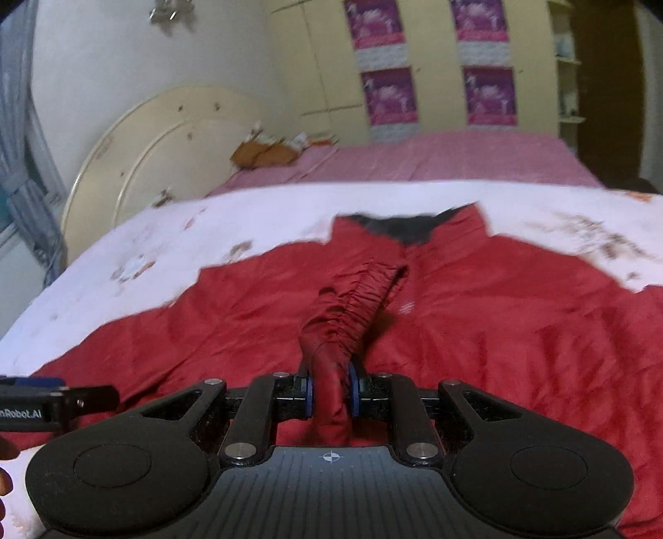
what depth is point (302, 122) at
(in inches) 88.4 in.
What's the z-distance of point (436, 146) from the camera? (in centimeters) 139.6 cm.
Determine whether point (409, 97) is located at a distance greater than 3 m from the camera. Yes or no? No.
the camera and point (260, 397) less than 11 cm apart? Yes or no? Yes.
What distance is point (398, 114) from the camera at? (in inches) 78.0 in.
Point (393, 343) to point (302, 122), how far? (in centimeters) 246.3 cm.
